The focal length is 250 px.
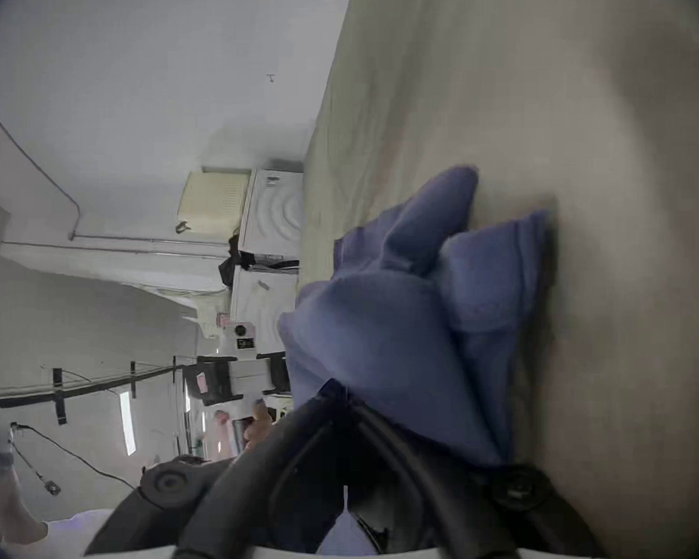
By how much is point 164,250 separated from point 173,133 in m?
1.185

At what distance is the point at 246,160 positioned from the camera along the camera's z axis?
57.83 inches

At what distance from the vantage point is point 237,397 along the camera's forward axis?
0.240 meters

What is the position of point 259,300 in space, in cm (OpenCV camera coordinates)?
(-44.8, 10.6, 121.0)

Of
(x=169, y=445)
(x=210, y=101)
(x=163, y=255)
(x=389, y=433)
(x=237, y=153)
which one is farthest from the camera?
(x=169, y=445)

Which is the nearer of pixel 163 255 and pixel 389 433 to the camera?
pixel 389 433

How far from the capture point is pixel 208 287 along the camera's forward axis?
7.429ft

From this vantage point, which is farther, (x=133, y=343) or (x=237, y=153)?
(x=133, y=343)

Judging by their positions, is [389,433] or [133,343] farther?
[133,343]

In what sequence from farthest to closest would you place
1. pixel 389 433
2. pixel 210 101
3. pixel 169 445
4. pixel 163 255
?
pixel 169 445 > pixel 163 255 > pixel 210 101 > pixel 389 433

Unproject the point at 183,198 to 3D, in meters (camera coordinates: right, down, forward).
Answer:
(-1.083, -0.518, 1.369)

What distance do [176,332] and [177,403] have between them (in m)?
1.661

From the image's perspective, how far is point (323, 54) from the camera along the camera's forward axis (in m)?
0.770

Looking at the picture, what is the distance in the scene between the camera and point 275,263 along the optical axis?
135.3 centimetres

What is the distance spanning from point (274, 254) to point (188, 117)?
0.954 m

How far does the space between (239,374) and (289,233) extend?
3.793 ft

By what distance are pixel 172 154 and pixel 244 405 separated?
5.878 feet

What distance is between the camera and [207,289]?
2.336m

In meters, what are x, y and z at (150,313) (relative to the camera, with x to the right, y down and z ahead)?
(-4.586, 0.828, 4.641)

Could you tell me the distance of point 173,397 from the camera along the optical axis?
14.295 ft

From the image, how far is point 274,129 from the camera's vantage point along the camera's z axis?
1214mm

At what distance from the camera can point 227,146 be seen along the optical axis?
132.4 cm

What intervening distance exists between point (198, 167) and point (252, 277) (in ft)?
3.281
